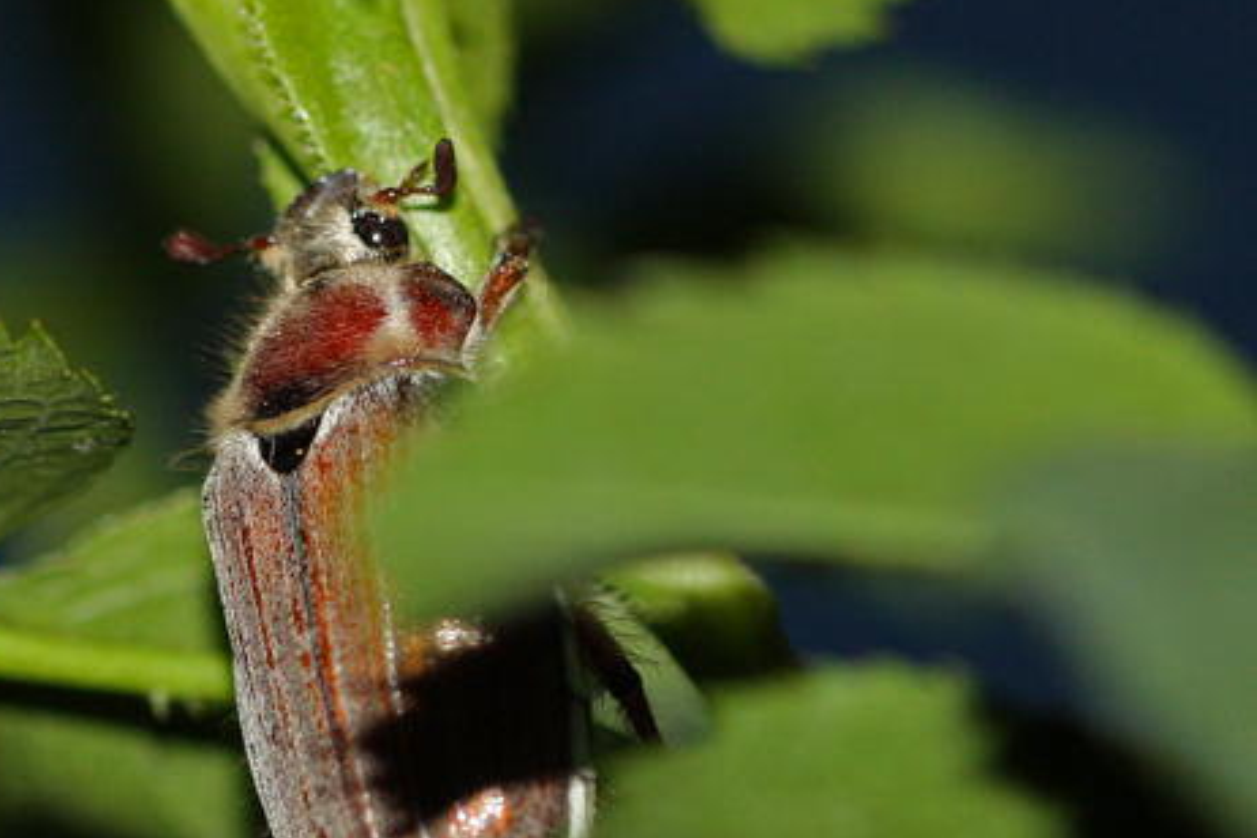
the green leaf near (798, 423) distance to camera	8.5 cm
